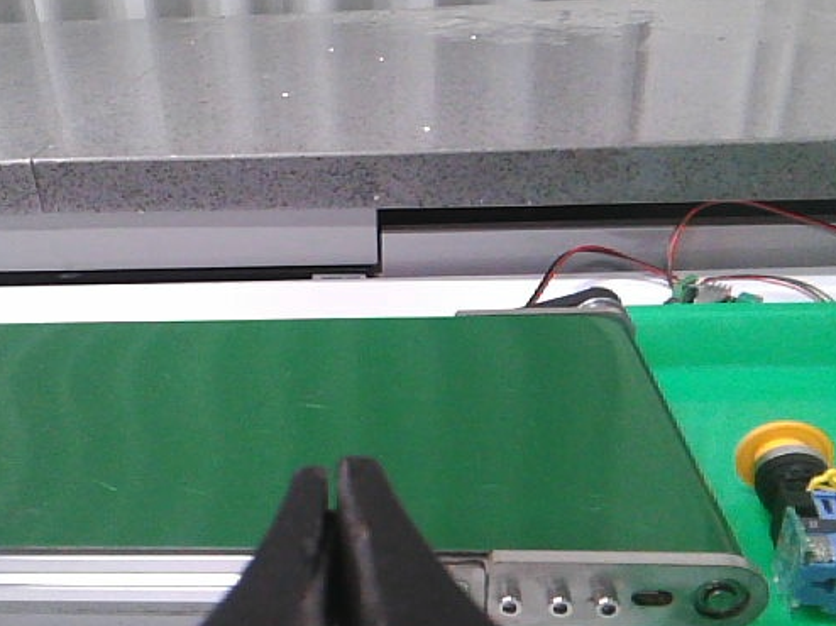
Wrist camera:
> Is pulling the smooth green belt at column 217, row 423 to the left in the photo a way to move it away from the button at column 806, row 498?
yes
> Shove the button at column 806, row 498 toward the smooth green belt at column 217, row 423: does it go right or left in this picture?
left
